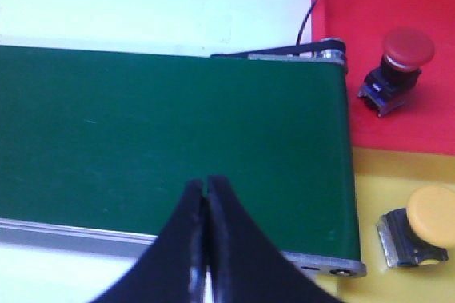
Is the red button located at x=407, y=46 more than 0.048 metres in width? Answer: No.
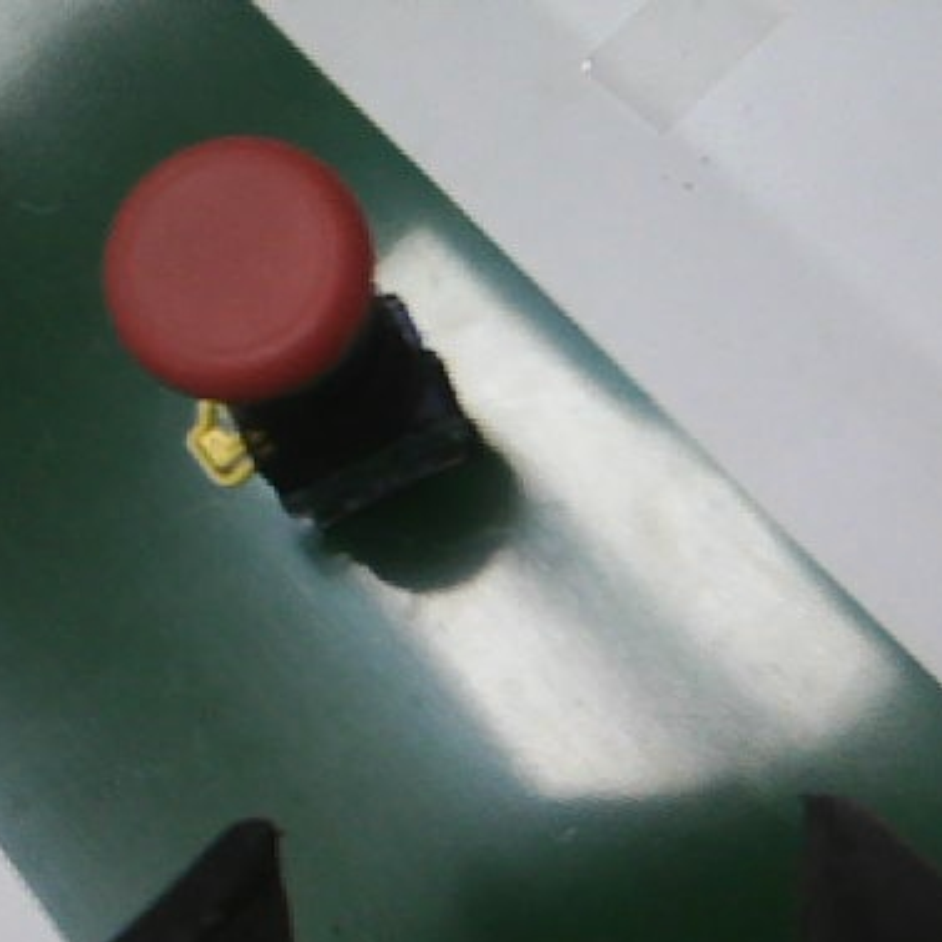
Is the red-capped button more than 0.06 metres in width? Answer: No.
